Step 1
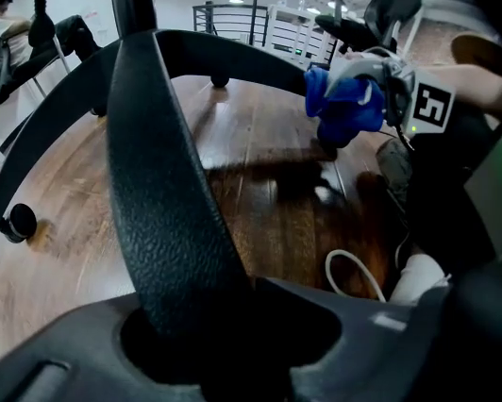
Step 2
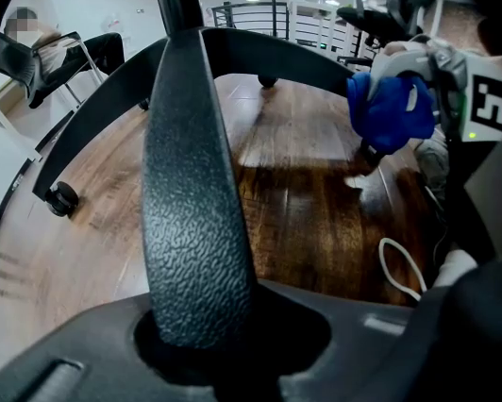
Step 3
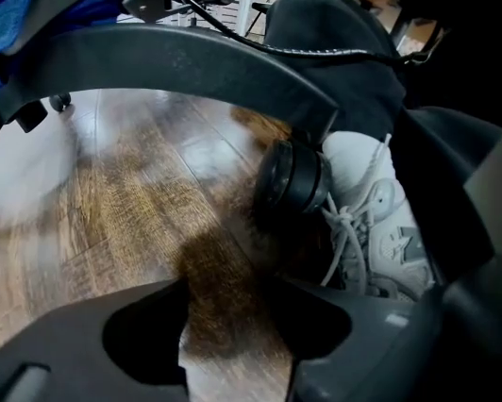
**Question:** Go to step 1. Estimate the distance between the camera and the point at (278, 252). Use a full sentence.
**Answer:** The estimated depth of the point at (278, 252) from the camera is 15.2 cm.

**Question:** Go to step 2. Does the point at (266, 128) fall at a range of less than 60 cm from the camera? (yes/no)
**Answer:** yes

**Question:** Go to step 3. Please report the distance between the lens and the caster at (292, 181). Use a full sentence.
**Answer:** In camera coordinates, the caster at (292, 181) has a depth of 10.6 cm.

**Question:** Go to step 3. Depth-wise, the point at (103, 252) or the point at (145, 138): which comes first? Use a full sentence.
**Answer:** Comparing the point at (103, 252) and the point at (145, 138), the smaller distance from the camera belongs to the point at (103, 252).

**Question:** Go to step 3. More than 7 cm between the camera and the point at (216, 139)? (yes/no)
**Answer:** yes

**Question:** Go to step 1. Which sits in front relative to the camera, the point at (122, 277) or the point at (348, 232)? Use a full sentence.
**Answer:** Between the point at (122, 277) and the point at (348, 232), the lens is nearest to the point at (122, 277).

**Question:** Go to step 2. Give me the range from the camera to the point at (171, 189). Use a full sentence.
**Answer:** The estimated depth of the point at (171, 189) from the camera is 6.8 cm.

